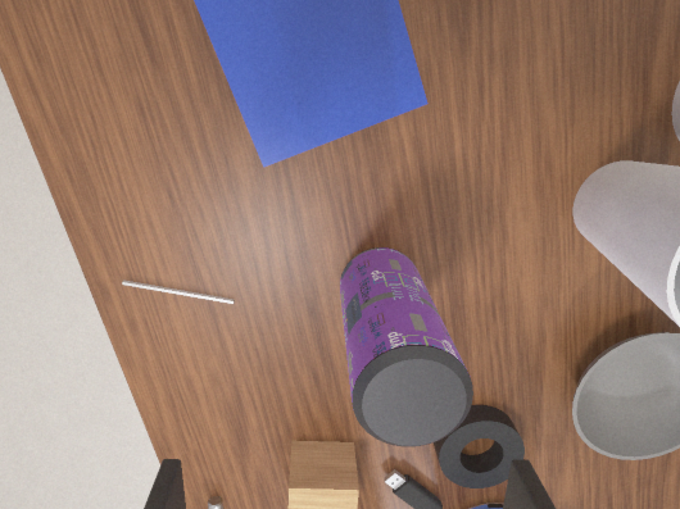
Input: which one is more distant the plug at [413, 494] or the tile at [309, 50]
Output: It's the plug.
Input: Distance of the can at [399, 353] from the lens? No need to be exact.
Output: Estimated at 21 centimeters.
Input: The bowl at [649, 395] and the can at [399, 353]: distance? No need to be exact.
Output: It comes to 27 centimeters.
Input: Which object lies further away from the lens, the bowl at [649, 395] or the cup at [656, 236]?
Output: the bowl
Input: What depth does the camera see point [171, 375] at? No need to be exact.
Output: 36 centimeters, roughly.
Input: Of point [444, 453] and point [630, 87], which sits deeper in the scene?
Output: Point [444, 453], I'd say.
